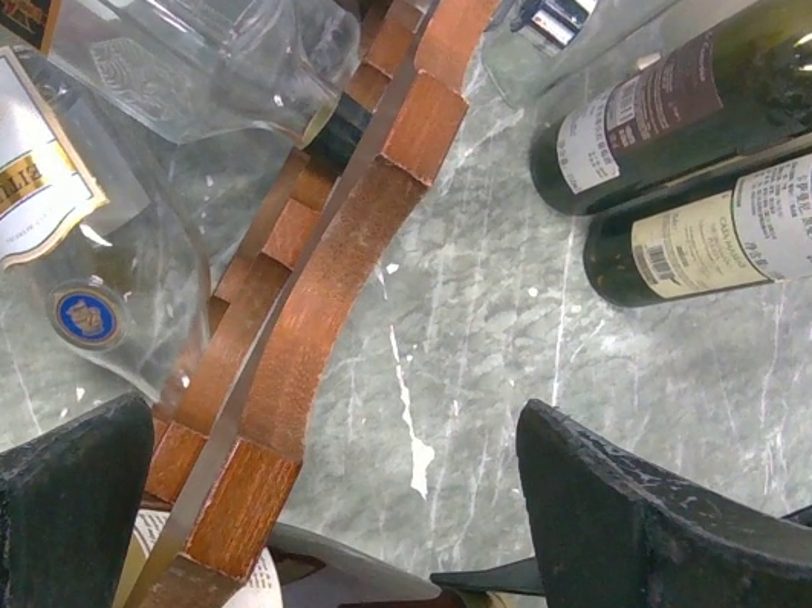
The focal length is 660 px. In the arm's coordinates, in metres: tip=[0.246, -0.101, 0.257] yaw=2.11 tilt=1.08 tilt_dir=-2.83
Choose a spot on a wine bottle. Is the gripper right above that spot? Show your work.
Wine bottle: pixel (763, 78)
Spot straight below the gripper: (181, 416)
Offset right in the picture ≈ 0.245 m
Offset up in the picture ≈ 0.167 m
Picture right, in the arm's axes = (cos(yaw), sin(yaw)) = (cos(2.11), sin(2.11)) = (-0.513, 0.858)
Picture up, in the arm's axes = (-sin(yaw), cos(yaw)) = (-0.858, -0.513)
Move = offset right × picture right + offset up × picture up = 0.245 × (-0.513, 0.858) + 0.167 × (-0.858, -0.513) = (-0.269, 0.125) m
New position = tip + move = (0.246, -0.101) + (-0.269, 0.125) = (-0.023, 0.024) m
Distance to move = √((-0.269)² + 0.125²) = 0.297 m
Lined up (within 0.02 m)? 0.297 ≥ 0.02, so no
